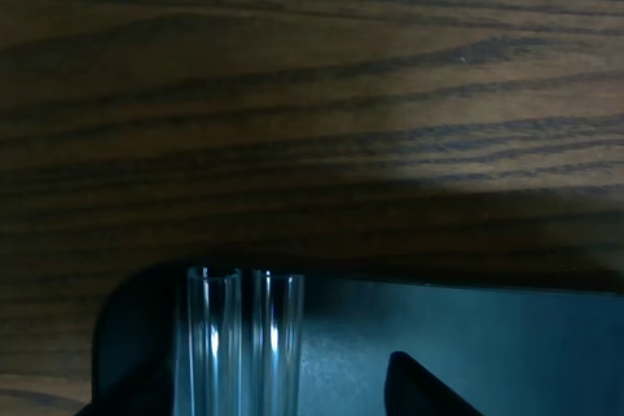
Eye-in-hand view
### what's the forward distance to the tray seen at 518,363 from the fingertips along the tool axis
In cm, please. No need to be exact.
Measured along the approach axis, the fingertips are short of the tray seen at 518,363 by 4 cm.

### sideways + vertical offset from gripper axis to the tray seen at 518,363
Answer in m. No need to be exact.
The in-plane displacement from the gripper axis to the tray seen at 518,363 amounts to 0.08 m right and 0.04 m down.

